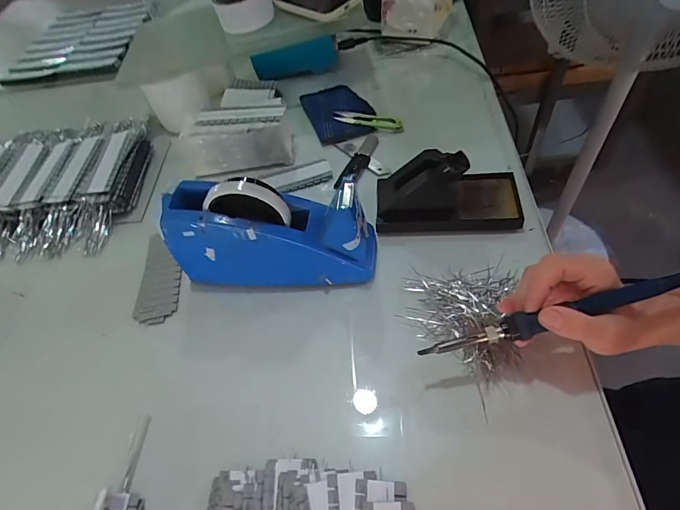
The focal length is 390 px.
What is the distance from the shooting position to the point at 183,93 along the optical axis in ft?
1.884

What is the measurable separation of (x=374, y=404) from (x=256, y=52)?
0.558 metres

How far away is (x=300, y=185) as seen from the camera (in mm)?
523

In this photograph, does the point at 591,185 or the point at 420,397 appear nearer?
the point at 420,397

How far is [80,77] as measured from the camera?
0.768 meters

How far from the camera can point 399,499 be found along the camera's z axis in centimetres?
30.2

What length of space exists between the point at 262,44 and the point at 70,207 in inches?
14.52

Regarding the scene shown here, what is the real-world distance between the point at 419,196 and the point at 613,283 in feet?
0.665

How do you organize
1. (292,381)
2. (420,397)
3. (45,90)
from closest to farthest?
(420,397) < (292,381) < (45,90)

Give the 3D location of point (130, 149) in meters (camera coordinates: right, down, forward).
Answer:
(-0.299, -0.150, 0.563)

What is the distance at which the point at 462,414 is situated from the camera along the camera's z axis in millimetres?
337

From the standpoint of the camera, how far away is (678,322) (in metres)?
0.326

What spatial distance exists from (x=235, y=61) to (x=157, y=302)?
0.428 m

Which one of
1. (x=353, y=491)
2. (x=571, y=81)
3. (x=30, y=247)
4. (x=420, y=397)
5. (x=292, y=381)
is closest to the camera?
(x=353, y=491)

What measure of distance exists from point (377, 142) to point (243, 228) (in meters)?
0.265

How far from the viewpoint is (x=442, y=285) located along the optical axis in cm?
39.9

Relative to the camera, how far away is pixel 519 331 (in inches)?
12.32

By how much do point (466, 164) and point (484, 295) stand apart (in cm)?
13.5

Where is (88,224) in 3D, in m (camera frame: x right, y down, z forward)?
(-0.328, -0.040, 0.513)

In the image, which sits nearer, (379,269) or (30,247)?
(379,269)

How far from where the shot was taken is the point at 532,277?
32.2cm

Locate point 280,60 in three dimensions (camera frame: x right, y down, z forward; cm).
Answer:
(-9.8, -32.1, 64.7)
